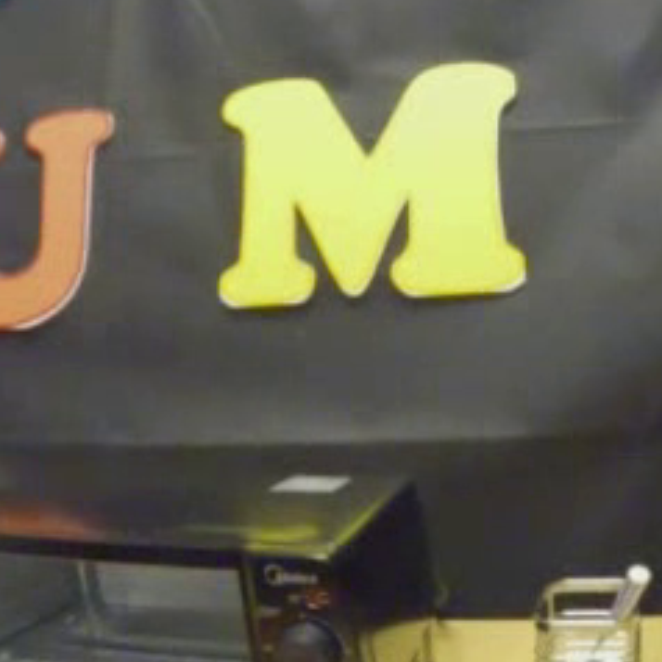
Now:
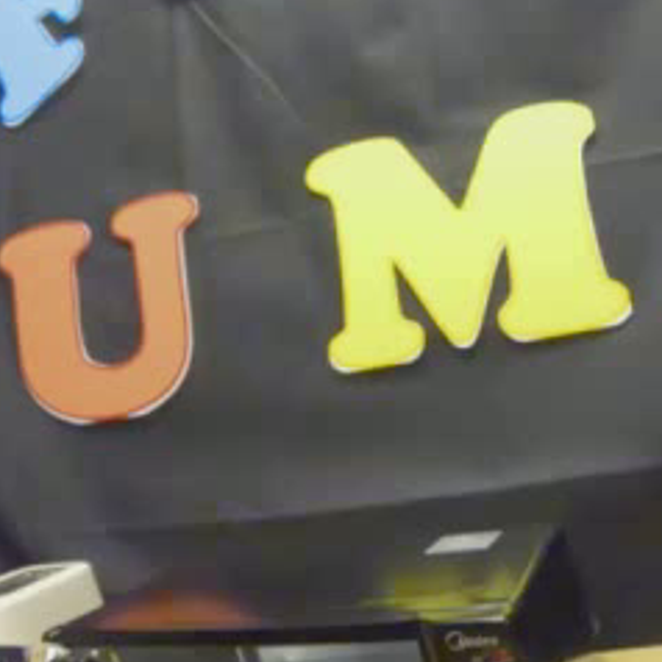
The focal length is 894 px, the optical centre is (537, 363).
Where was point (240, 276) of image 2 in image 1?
[143, 200]
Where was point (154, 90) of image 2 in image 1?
[91, 9]
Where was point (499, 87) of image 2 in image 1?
[427, 43]
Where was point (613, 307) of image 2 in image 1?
[507, 273]
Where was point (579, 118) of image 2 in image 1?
[502, 82]
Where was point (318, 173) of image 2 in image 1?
[235, 107]
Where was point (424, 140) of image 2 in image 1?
[344, 86]
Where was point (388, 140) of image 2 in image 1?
[309, 82]
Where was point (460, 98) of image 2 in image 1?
[387, 50]
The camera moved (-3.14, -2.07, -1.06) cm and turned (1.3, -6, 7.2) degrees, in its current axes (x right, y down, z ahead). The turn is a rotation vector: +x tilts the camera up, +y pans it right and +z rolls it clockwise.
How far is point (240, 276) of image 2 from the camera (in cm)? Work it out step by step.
Match in image 1: (143, 200)
Lens distortion: too large to triangulate
Estimated depth ≈ 108.2 cm
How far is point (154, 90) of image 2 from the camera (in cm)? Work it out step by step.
Match in image 1: (91, 9)
Lens distortion: too large to triangulate
Estimated depth ≈ 111.6 cm
